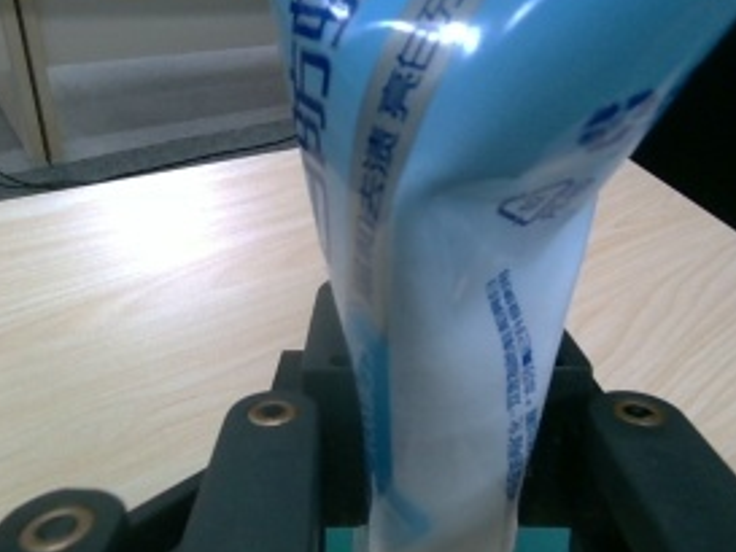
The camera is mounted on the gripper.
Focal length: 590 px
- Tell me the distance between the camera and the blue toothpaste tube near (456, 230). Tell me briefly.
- Approximately 5.6 cm.
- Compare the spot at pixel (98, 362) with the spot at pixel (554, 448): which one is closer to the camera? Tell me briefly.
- the spot at pixel (554, 448)
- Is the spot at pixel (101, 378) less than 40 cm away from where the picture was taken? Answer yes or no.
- yes
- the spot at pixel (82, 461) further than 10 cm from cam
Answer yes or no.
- yes
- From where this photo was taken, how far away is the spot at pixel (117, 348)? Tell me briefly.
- 27.8 cm.
